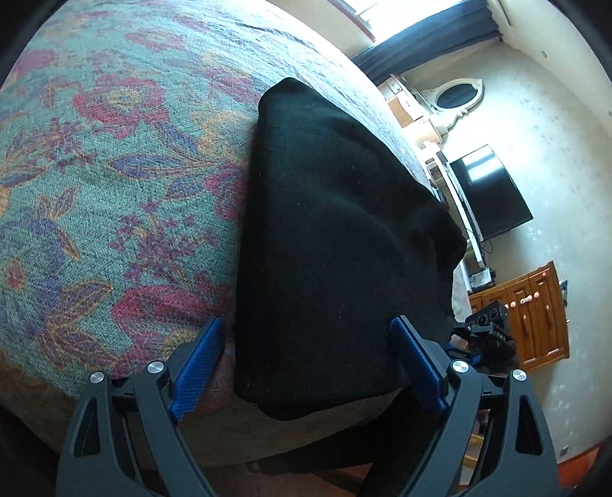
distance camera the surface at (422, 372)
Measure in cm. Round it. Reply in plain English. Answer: That's 8 cm.
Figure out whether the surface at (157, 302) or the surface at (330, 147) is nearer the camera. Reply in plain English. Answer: The surface at (157, 302).
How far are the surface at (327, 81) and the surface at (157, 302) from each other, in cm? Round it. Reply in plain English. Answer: roughly 57 cm
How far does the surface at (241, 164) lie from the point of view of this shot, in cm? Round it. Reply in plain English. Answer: Maybe 15 cm.
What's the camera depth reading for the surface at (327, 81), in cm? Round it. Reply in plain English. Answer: Its depth is about 44 cm.
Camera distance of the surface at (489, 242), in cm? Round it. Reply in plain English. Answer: 154 cm or so.
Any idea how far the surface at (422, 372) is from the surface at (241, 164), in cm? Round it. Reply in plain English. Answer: 17 cm or so.
